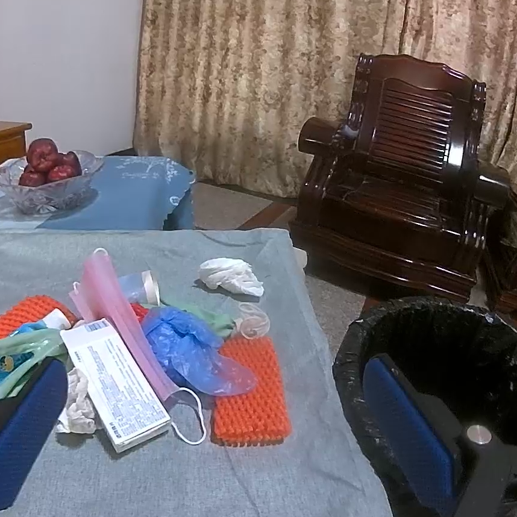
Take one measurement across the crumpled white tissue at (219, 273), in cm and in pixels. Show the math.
Real span ~ 8.7 cm
Edges: (198, 269), (260, 281)
Span in pixels = sqrt((260 - 198)**2 + (281 - 269)**2) = 63 px
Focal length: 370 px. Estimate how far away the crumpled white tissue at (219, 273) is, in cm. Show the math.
Distance from the camera = focal length * real span / span in pixels = 370 * 8.7 / 63 = 51.1 cm
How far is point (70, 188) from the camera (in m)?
0.704
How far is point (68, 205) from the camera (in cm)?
74.9
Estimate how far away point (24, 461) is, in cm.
7.3
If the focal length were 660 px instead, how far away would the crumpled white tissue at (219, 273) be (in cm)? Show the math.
Distance from the camera = focal length * real span / span in pixels = 660 * 8.7 / 63 = 91.1 cm
